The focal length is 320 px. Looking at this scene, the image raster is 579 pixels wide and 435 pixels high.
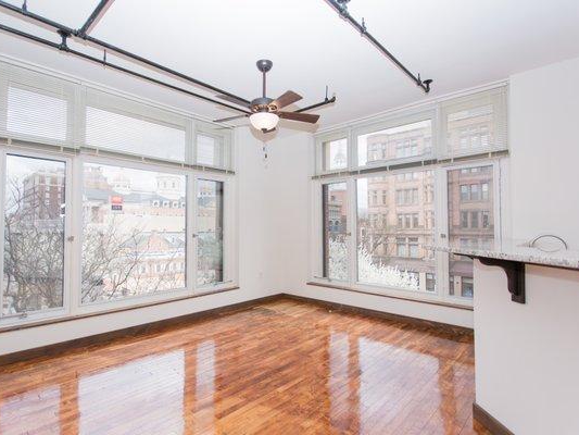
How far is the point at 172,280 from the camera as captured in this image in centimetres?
458

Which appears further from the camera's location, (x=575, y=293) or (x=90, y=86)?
(x=90, y=86)

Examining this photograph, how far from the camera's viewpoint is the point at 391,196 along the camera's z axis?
4965 mm

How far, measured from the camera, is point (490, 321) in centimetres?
220

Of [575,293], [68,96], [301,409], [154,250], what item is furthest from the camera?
[154,250]

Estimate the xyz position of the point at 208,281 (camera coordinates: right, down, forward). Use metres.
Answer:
(-1.30, 1.01, 5.05)

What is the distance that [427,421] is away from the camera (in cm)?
234

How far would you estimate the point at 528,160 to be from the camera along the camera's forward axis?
12.2ft

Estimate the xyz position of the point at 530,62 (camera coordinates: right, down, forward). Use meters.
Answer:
(2.57, -1.65, 3.55)

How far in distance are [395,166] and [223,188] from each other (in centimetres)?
273

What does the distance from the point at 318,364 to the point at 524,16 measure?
3.59 m

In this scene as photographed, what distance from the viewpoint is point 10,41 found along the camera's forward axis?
2955mm

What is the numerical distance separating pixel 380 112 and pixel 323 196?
1685mm

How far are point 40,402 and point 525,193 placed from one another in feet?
16.7

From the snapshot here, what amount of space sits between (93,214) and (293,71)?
2.94m

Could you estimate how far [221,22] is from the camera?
275 cm

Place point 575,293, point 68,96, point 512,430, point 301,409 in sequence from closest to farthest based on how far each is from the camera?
point 575,293 < point 512,430 < point 301,409 < point 68,96

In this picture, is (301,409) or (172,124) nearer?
(301,409)

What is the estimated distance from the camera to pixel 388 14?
106 inches

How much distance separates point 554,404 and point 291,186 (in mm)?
4763

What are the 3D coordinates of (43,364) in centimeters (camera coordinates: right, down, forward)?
(-246, 148, 313)

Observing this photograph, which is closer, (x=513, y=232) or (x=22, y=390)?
(x=22, y=390)

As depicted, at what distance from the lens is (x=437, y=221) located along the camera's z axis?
4.49 meters
